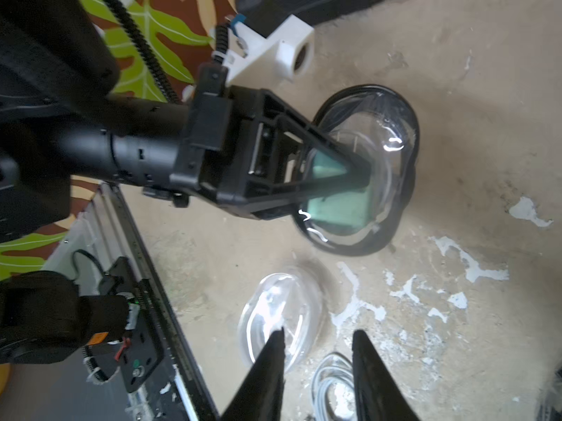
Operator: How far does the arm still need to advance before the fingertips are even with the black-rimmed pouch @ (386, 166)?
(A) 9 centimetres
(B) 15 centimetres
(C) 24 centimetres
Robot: (A)
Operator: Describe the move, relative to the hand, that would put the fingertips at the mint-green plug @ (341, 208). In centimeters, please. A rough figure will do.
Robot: 2 centimetres to the right, 2 centimetres up and 8 centimetres forward
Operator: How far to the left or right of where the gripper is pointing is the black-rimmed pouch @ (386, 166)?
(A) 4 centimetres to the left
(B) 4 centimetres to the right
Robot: (B)
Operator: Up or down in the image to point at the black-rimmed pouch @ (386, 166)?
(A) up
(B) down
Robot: (A)
